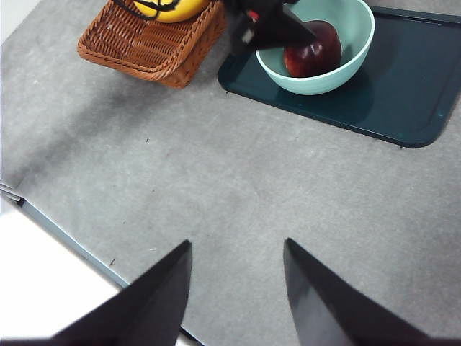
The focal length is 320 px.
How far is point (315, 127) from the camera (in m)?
0.357
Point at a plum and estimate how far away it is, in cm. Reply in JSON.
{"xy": [317, 47], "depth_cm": 32.6}
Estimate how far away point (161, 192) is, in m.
0.388
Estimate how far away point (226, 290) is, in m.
0.315
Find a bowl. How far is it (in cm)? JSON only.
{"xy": [346, 37], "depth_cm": 36.1}
